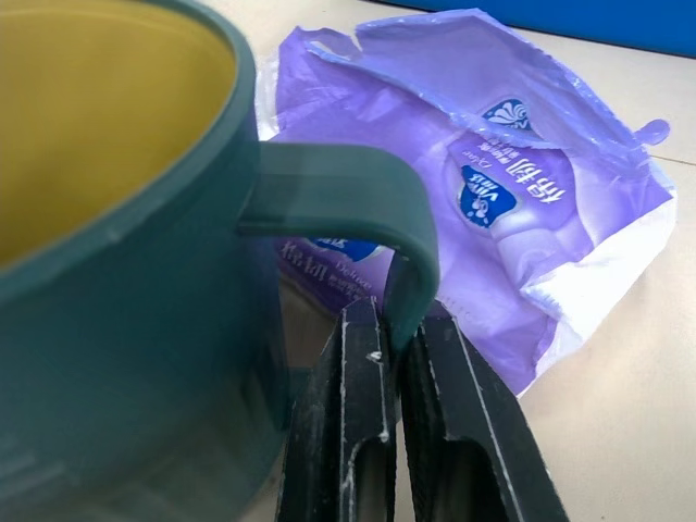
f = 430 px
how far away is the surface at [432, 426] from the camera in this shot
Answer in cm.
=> 6.1 cm
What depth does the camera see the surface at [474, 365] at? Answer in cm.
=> 6.7 cm
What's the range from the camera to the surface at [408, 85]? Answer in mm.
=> 161 mm
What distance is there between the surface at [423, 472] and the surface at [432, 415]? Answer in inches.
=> 0.5 in
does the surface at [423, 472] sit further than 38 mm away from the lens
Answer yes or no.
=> yes
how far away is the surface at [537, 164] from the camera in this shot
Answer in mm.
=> 153 mm
